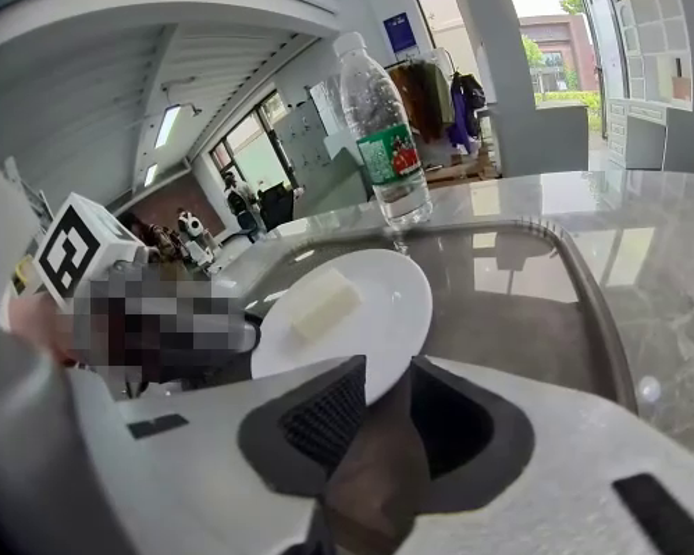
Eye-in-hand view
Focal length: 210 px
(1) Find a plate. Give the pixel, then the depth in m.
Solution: 342,315, 0.18 m
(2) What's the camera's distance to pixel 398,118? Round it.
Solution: Roughly 0.17 m.
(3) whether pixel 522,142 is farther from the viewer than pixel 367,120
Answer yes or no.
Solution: yes
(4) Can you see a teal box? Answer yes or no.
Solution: no
